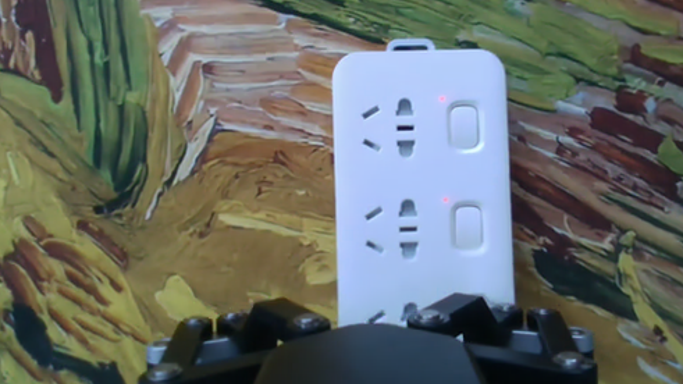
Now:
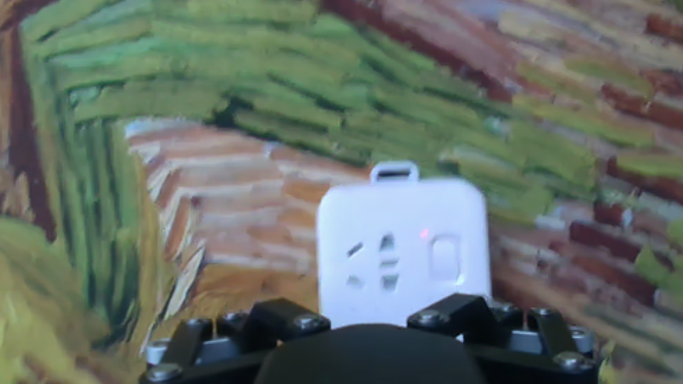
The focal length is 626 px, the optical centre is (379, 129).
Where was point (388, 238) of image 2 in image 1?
[406, 101]
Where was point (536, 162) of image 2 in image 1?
[557, 46]
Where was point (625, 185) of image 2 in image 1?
[648, 74]
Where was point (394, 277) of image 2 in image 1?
[410, 142]
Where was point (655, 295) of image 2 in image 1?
[678, 187]
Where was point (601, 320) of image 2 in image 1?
[621, 209]
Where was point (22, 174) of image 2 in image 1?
[30, 32]
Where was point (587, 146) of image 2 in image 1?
[610, 33]
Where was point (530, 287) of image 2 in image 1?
[549, 171]
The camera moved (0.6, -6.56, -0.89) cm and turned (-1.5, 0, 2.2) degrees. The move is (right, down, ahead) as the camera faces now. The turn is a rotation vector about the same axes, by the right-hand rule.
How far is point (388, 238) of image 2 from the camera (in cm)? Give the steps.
In image 1: (406, 101)
Lens distortion: small
Corrected for the turn = (406, 101) rotated by (1.5, 0, -2.2) degrees = (405, 84)
Parallax in y = 84 − 238 = -154 px
Pixels from centre = 84 − 129 = -45 px
Depth = (focal length × move down − pixels from centre × move ahead) / parallax = (626 × (-6.56) − (-45) × (-0.89)) / (-154) = (-4106.56 − 40.05) / (-154) = -4146.61 / (-154) = 26.9 cm
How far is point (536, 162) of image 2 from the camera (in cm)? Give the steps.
In image 1: (557, 46)
Lens distortion: small
Corrected for the turn = (557, 46) rotated by (1.5, 0, -2.2) degrees = (554, 22)
Parallax in y = 22 − 162 = -140 px
Pixels from centre = 22 − 129 = -107 px
Depth = (focal length × move down − pixels from centre × move ahead) / parallax = (626 × (-6.56) − (-107) × (-0.89)) / (-140) = (-4106.56 − 95.23) / (-140) = -4201.79 / (-140) = 30.0 cm
